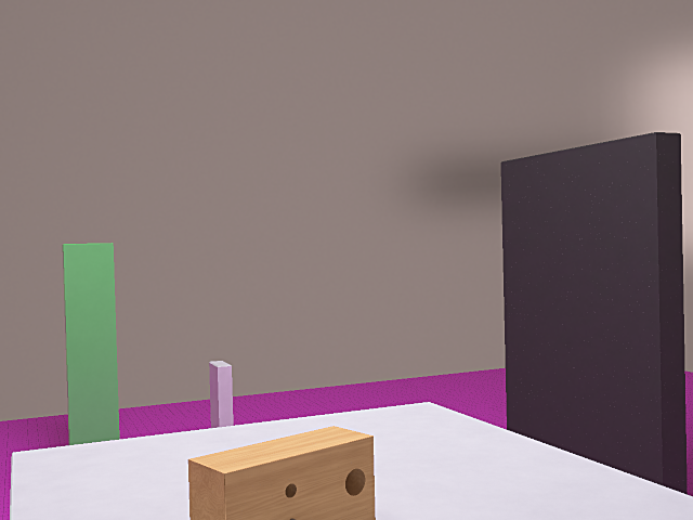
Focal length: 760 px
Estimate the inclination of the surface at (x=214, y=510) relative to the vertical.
0 degrees

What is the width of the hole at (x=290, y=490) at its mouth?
14 mm

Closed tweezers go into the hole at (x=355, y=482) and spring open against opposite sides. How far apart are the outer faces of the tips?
29 mm

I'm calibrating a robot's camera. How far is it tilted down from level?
1 degree

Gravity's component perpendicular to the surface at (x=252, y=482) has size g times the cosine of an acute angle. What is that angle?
90 degrees

